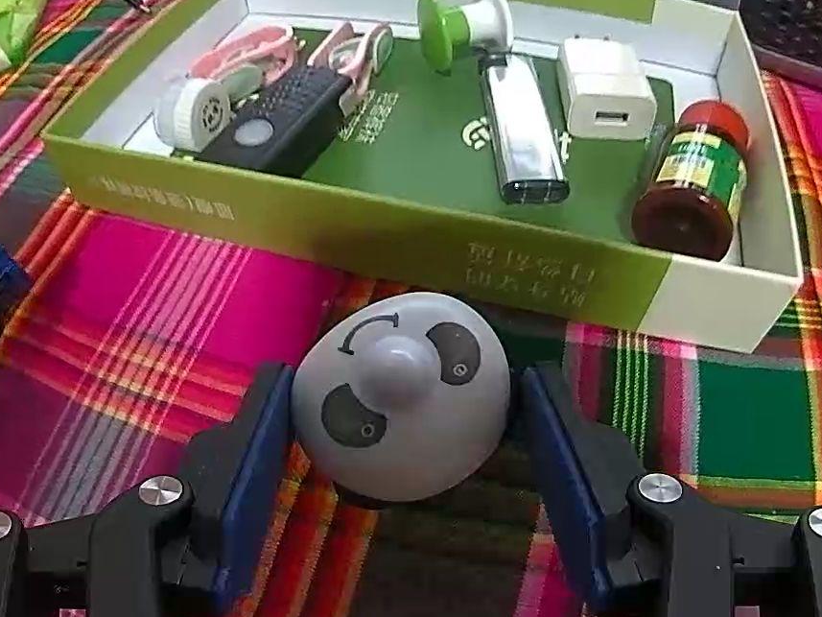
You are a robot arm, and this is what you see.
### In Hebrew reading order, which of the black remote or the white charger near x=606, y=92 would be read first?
The white charger.

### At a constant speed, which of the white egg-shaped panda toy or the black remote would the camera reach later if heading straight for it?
The black remote.

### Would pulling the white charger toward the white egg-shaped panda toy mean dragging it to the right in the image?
No.

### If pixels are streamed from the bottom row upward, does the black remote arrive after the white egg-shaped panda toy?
Yes.

